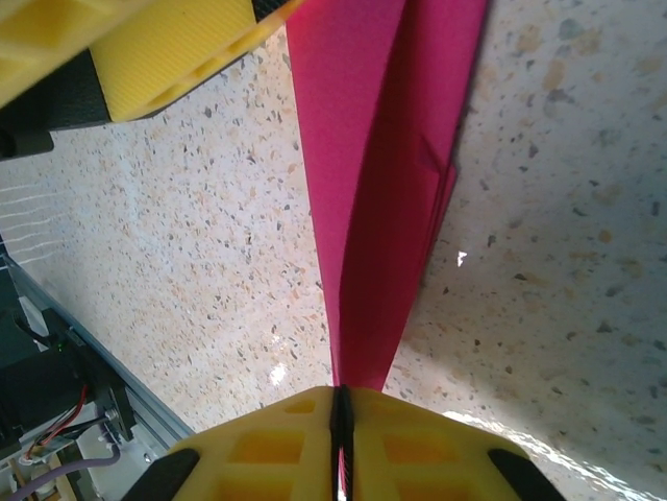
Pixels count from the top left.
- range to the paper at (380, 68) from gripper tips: 73mm
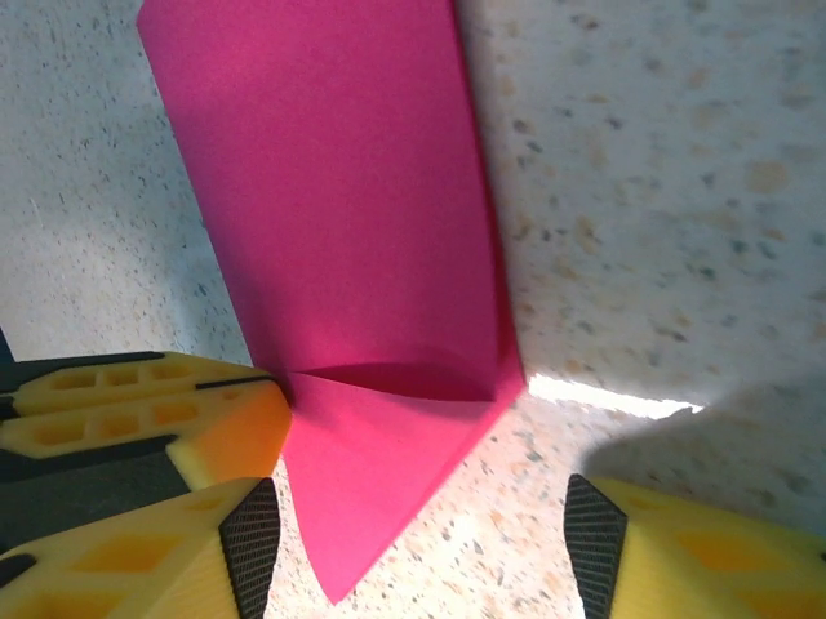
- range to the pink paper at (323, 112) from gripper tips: 79mm
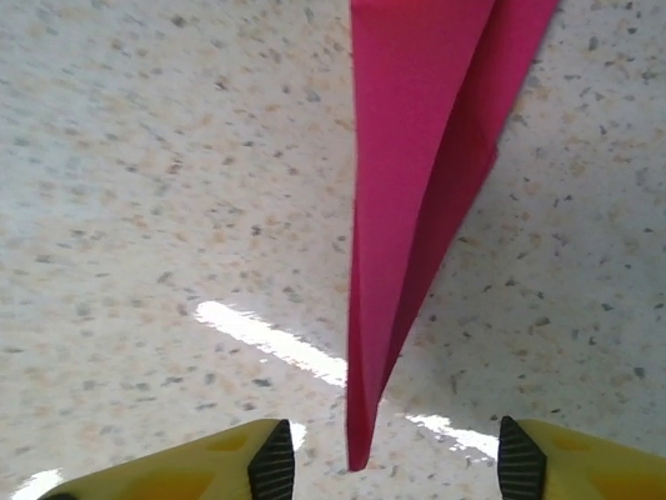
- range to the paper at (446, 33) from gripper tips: 98mm
